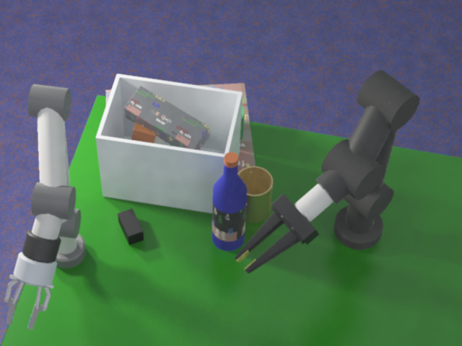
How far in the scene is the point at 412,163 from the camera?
2659mm

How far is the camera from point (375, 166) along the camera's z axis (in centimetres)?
213.4

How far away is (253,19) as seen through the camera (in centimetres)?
427.0

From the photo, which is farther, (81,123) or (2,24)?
(2,24)

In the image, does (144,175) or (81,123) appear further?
(81,123)

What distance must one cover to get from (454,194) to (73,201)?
1.004 metres

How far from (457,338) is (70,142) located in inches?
75.15

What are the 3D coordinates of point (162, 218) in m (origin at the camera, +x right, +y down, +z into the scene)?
(-0.164, 0.107, 2.539)

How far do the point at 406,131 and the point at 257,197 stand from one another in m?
1.594

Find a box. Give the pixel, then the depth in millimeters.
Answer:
[166, 120], 2427 millimeters

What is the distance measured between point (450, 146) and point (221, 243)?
165.9cm

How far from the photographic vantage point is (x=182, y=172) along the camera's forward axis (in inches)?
96.21

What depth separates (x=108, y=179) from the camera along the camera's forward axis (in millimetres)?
2513

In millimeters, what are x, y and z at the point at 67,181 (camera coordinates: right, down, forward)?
(-347, 18, 2268)

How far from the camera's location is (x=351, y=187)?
2138 millimetres

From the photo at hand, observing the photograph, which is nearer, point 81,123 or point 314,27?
point 81,123

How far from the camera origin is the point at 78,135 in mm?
3876

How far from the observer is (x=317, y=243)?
2505mm
